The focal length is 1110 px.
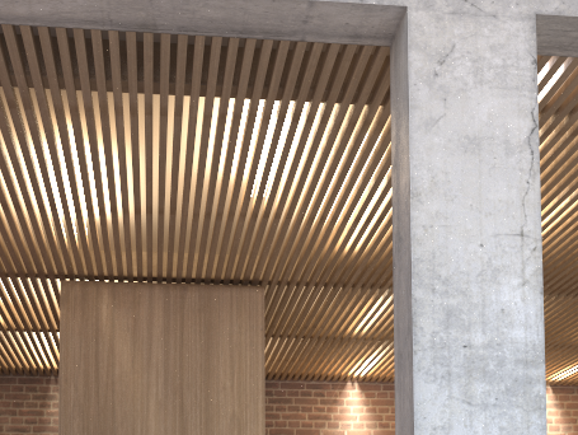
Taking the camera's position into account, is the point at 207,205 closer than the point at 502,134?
No

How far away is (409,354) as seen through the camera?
4.33 metres

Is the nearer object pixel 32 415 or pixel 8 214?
pixel 8 214

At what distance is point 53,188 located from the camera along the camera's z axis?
6.75m

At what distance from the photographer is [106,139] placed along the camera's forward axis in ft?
19.5

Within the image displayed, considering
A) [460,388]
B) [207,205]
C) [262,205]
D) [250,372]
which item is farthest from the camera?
[250,372]

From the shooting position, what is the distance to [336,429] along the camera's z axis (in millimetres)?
12074

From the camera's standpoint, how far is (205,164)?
20.6 ft

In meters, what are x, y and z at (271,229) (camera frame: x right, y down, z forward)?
(-0.11, 0.08, 7.31)

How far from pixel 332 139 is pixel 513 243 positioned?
1.71m

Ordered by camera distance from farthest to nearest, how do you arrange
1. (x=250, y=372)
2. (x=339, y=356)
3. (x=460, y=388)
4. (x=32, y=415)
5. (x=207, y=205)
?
(x=32, y=415)
(x=339, y=356)
(x=250, y=372)
(x=207, y=205)
(x=460, y=388)

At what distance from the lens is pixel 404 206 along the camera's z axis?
4.57 meters

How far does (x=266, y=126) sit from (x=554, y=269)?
10.7 ft

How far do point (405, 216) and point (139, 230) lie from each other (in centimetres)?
314

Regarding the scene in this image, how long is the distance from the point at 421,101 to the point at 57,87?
5.80ft

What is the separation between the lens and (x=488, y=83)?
466cm

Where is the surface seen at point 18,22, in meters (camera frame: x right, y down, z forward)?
(-1.10, -0.76, 4.84)

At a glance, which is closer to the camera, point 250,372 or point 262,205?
point 262,205

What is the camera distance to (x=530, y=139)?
461cm

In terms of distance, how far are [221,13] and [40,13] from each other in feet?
2.38

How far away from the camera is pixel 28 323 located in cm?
981

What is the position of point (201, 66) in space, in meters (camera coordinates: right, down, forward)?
(-0.39, -0.64, 5.21)

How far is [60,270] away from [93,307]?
347 mm
